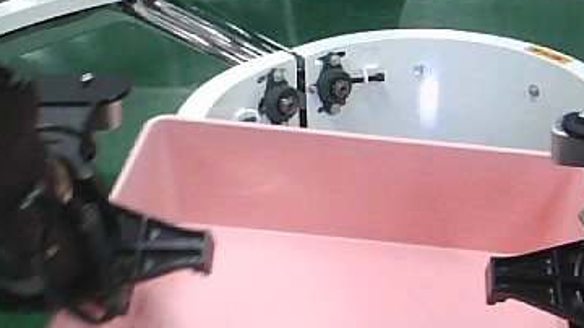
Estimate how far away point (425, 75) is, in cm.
136.7
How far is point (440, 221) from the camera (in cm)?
62.7
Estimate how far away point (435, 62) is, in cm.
135.6
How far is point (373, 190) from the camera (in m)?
0.618
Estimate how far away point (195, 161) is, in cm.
61.6
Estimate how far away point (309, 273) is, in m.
0.612
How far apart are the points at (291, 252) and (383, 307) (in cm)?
8.9
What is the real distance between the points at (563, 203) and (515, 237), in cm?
5.0
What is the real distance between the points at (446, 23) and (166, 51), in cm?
52.6
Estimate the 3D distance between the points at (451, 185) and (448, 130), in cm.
80.3
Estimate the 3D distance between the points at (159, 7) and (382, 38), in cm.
56.2
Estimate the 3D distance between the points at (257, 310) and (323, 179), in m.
0.111
